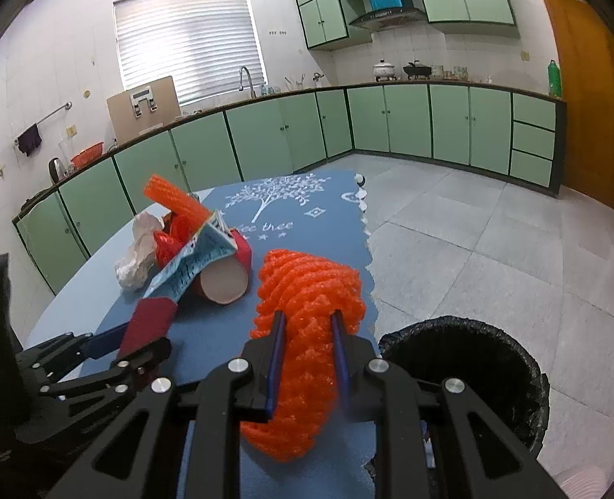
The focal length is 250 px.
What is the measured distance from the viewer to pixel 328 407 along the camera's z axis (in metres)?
0.100

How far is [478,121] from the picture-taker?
1.436 metres

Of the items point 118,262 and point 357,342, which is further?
point 118,262

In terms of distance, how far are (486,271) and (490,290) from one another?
0.116 metres

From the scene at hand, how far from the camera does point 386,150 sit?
229.1 centimetres

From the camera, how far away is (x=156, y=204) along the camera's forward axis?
0.615 m

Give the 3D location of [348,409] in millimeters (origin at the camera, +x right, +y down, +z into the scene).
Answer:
(12, 48, 64)

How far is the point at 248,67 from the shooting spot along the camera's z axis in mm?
1996

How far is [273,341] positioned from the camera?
0.090 meters

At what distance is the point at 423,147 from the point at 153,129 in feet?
7.153

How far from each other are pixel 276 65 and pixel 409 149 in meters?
1.651

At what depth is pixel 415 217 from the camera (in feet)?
4.217

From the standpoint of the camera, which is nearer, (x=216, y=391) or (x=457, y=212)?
(x=216, y=391)

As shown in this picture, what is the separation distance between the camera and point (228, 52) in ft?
5.928

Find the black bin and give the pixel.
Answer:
[526, 382]

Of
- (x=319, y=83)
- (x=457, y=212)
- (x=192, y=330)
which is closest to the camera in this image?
(x=192, y=330)

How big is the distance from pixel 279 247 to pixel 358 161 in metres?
2.223

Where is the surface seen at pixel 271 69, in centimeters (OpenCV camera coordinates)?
(-37.6, -190.3, 215.5)

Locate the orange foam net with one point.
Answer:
(307, 358)
